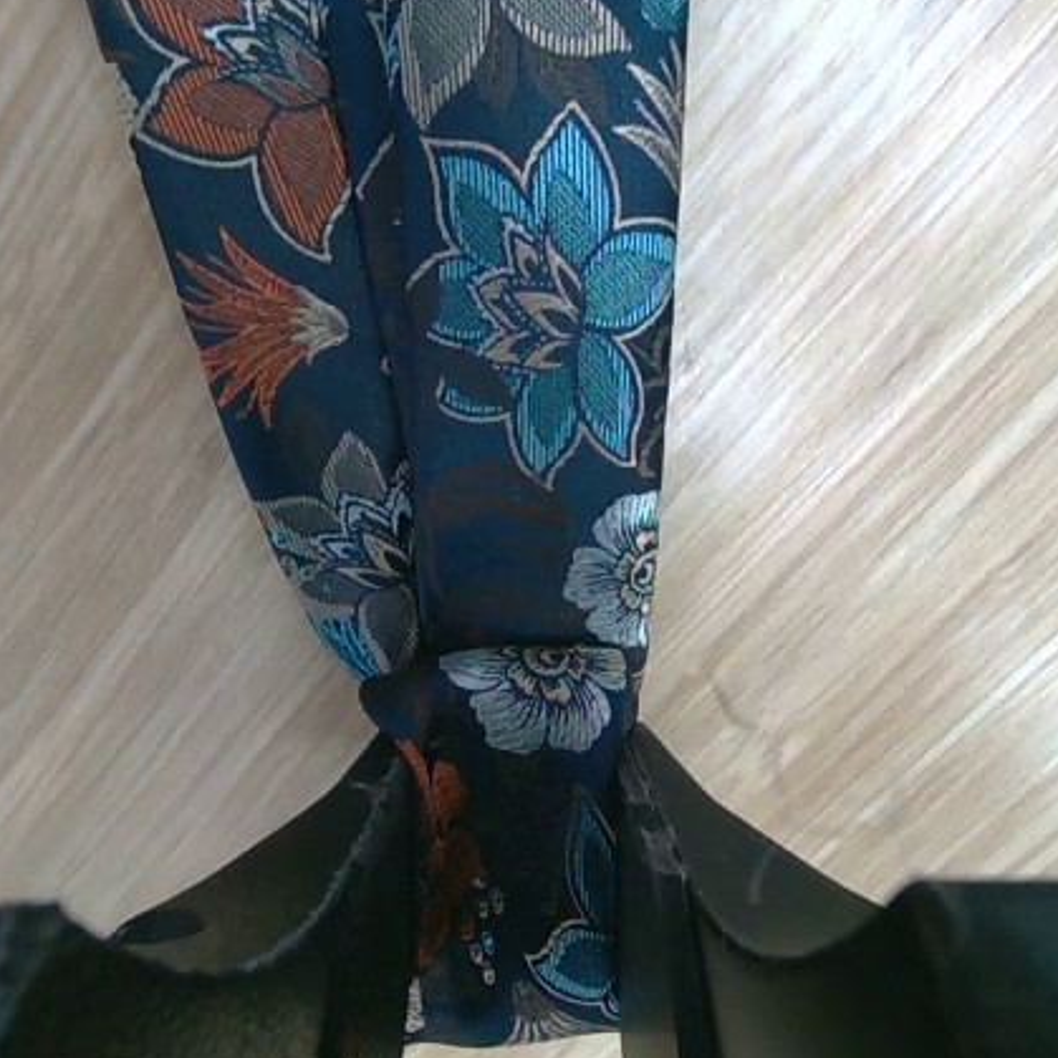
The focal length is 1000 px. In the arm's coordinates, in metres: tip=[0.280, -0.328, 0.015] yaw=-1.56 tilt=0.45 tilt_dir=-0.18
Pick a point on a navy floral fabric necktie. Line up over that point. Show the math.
Navy floral fabric necktie: at (415, 183)
Where the gripper would land: (520, 715)
Gap right in the image ~ -0.012 m
Gap up in the image ~ 0.074 m
Image right, in the arm's axes = (cos(yaw), sin(yaw)) = (cos(-1.56), sin(-1.56)) = (0.011, -1.000)
Image up, in the arm's axes = (-sin(yaw), cos(yaw)) = (1.000, 0.011)
Move = gap right * image right + gap up * image up = -0.012 * (0.011, -1.000) + 0.074 * (1.000, 0.011) = (0.074, 0.013) m
Goal = tip + move = (0.280, -0.328) + (0.074, 0.013) = (0.354, -0.315) m
Distance to move = sqrt(0.074**2 + 0.013**2) = 0.075 m
Lined up to begin with (within 0.02 m)? 0.075 >= 0.02, so no
